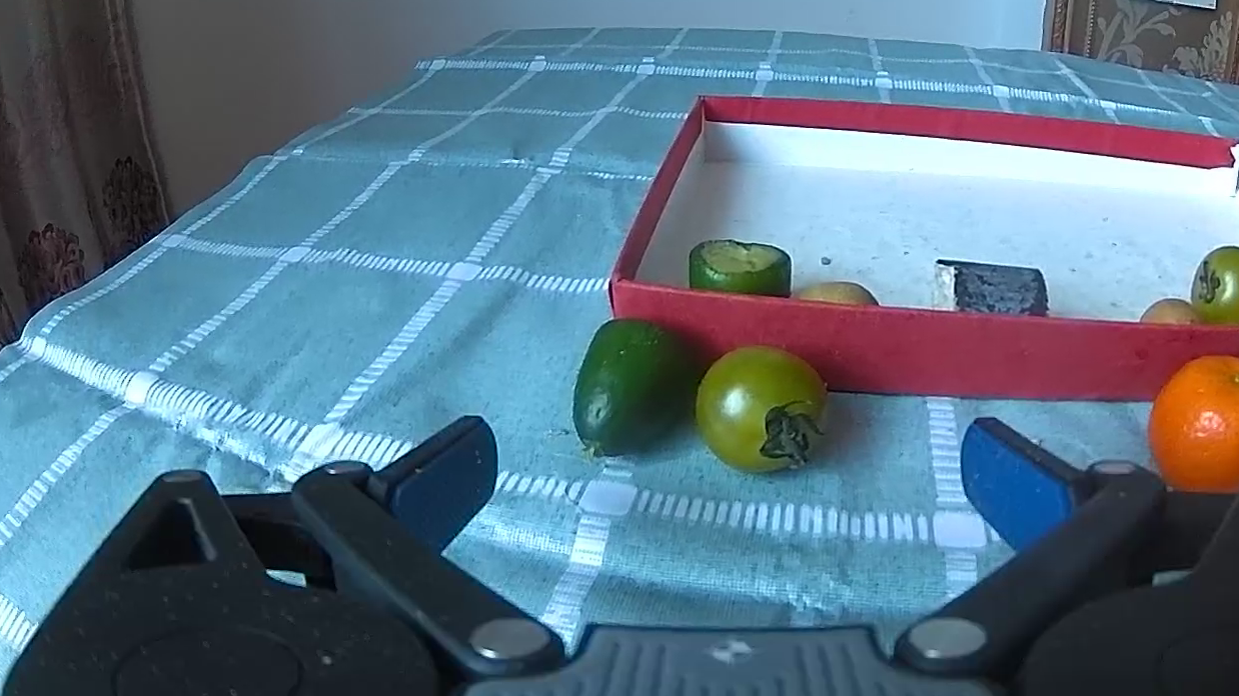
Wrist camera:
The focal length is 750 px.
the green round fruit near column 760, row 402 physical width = 3 centimeters
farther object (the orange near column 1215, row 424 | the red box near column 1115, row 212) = the red box
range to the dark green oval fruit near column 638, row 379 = 19 centimeters
